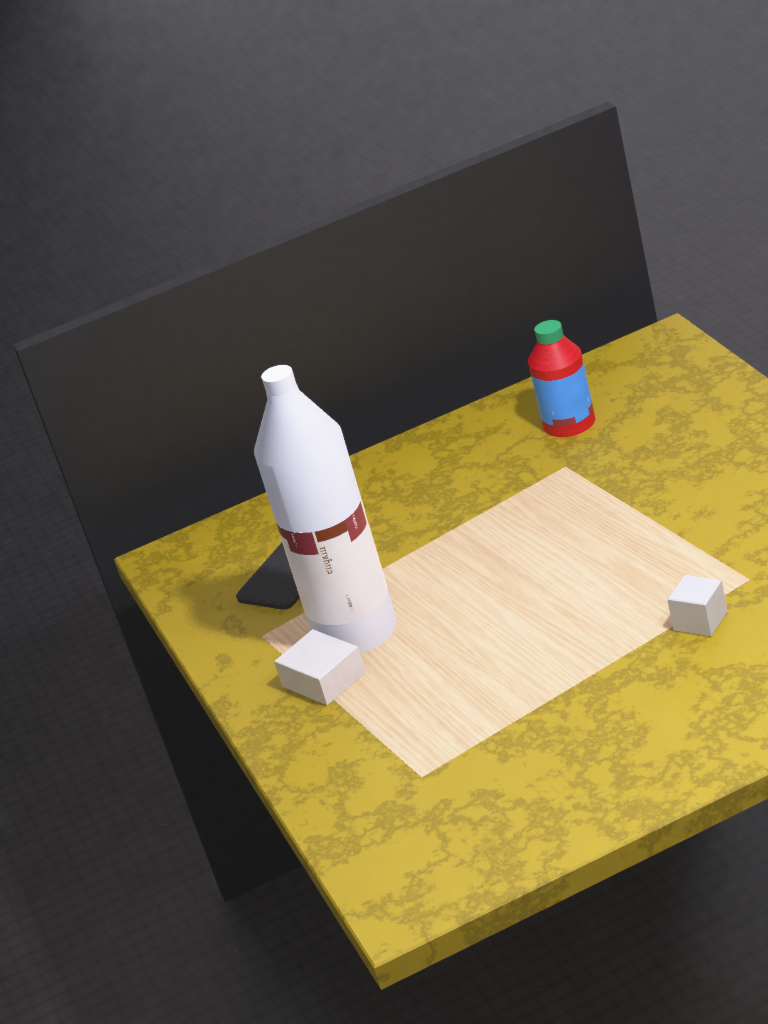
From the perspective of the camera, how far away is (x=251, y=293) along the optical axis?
2.511 metres

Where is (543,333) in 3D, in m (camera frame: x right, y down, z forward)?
(0.175, -0.196, 2.422)

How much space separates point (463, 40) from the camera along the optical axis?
5155 mm

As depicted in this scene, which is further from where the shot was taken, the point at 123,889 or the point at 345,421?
the point at 123,889

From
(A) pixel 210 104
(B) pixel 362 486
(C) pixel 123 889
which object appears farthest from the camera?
(A) pixel 210 104

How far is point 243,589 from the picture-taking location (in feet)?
7.744

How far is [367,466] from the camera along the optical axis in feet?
8.278

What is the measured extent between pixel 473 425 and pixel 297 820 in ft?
2.165

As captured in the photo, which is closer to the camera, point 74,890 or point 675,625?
point 675,625

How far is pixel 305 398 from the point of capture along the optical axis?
2114 mm

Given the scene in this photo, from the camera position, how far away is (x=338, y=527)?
84.66 inches

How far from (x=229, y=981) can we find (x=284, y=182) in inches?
92.79

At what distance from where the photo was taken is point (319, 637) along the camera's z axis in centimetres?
220.9

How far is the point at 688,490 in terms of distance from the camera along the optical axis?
2331 millimetres

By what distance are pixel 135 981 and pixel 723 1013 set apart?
0.756 meters

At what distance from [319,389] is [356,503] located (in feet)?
1.516

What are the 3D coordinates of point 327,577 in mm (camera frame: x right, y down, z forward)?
(-56, 65, 2177)
